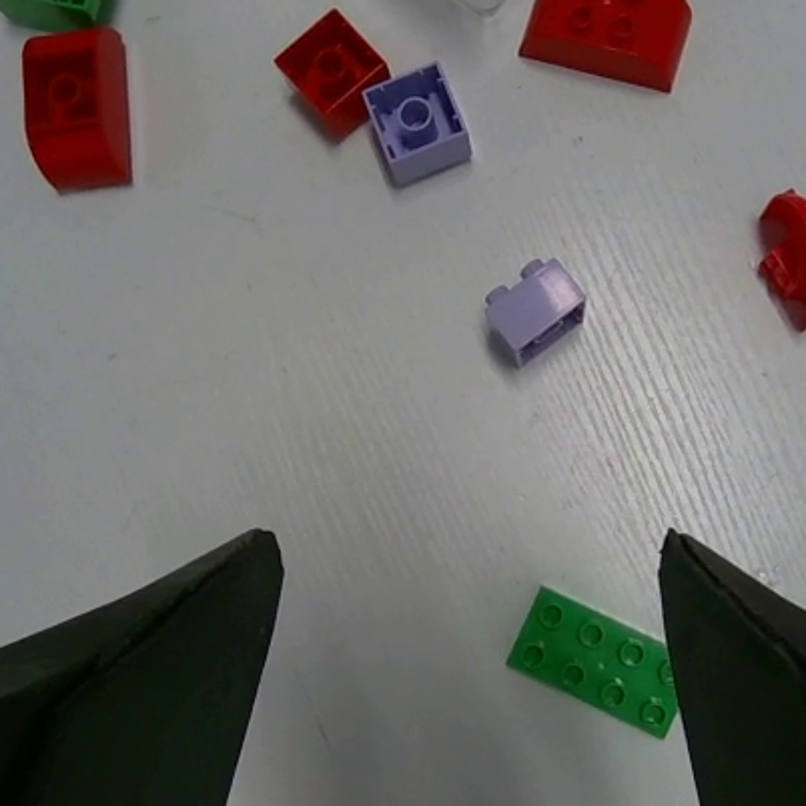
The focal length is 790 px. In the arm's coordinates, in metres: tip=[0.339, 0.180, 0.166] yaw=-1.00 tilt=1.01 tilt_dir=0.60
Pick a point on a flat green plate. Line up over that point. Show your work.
Flat green plate: pixel (596, 660)
Spot straight below the gripper: (502, 556)
Error right in the picture: about 0.034 m
Error up in the picture: about -0.037 m
Picture right, in the arm's axes = (cos(yaw), sin(yaw)) = (cos(-1.00), sin(-1.00)) = (0.540, -0.841)
Picture up, in the arm's axes = (-sin(yaw), cos(yaw)) = (0.841, 0.540)
Move = error right * picture right + error up * picture up = 0.034 * (0.540, -0.841) + (-0.037) * (0.841, 0.540) = (-0.013, -0.049) m
Target = tip + move = (0.339, 0.180) + (-0.013, -0.049) = (0.326, 0.131) m
Distance to move = sqrt((-0.013)^2 + (-0.049)^2) = 0.051 m
Lined up before moving (within 0.02 m)? 0.051 >= 0.02, so no
